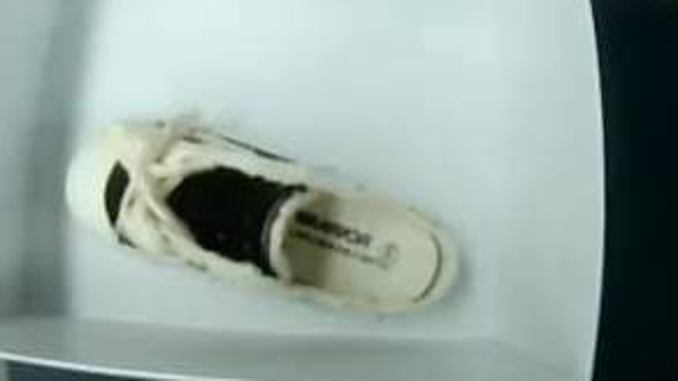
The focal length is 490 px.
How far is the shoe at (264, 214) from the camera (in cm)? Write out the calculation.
True size ≈ 7.2 cm
Opposite edges: (241, 279), (285, 159)
Size in pixels = √((285 - 241)² + (279 - 159)²) = 128 px
Depth = focal length × true size / size in pixels = 490 × 7.2 / 128 = 27.6 cm
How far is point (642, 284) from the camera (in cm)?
34.7
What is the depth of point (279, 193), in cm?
26.7
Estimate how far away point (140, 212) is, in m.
0.261
